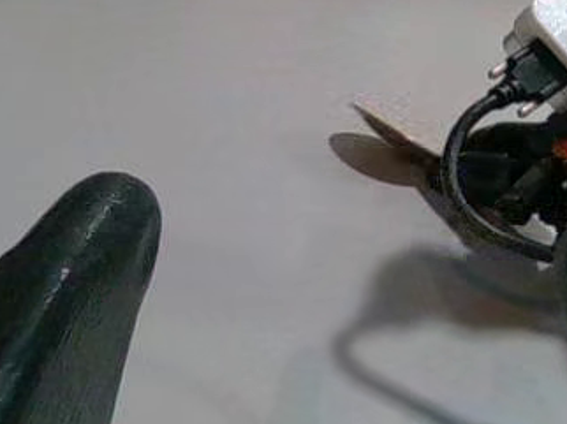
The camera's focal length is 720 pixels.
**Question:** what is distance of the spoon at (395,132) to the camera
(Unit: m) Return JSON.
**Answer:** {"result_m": 0.362}

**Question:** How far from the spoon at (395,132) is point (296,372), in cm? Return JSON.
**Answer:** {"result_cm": 17.2}

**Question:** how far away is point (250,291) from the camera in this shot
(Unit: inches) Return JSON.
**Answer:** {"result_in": 10.1}

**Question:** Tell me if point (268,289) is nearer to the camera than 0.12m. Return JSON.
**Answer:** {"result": false}

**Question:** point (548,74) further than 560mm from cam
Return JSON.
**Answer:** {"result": false}

